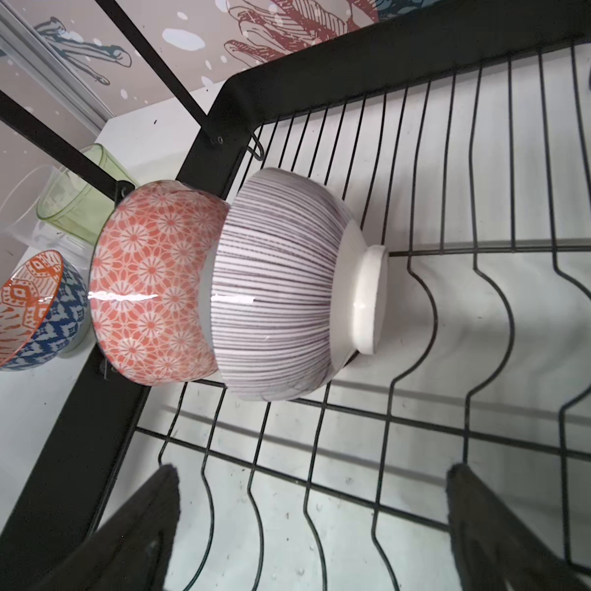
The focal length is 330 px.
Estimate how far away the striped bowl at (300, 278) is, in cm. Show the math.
Physical span ≈ 9.3 cm
Edge pixels: (292, 397), (305, 178)
Apparent span = sqrt((305 - 292)^2 + (397 - 178)^2) = 219 px
Distance = focal length * physical span / apparent span = 330 * 9.3 / 219 = 14.0 cm
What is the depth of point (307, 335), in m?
0.132
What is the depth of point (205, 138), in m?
0.280
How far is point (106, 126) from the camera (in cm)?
59.9
